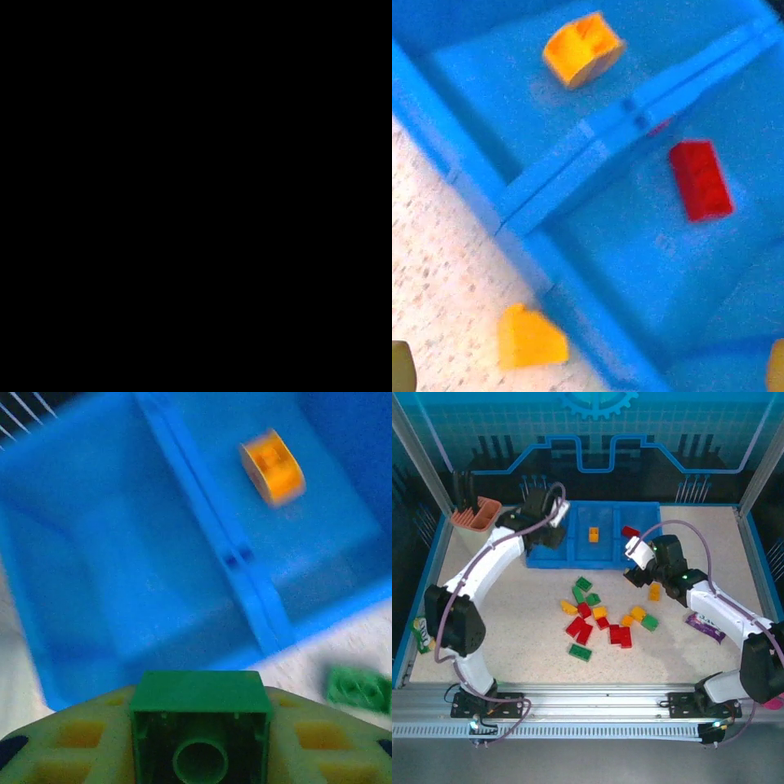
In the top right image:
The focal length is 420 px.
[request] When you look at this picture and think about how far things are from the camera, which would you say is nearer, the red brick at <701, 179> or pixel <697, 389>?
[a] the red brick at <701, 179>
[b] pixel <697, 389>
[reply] b
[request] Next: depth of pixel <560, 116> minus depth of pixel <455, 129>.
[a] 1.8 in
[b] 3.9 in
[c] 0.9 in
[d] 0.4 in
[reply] b
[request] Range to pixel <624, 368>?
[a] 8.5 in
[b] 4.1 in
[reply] a
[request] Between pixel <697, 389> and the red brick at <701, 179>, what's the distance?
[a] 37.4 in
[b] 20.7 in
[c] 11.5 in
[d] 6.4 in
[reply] d
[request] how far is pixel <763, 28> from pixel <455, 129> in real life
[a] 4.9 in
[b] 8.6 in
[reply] b
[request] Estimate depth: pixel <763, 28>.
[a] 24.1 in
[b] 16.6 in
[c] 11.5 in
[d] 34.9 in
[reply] c
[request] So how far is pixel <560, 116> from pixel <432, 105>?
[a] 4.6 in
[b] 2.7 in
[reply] a
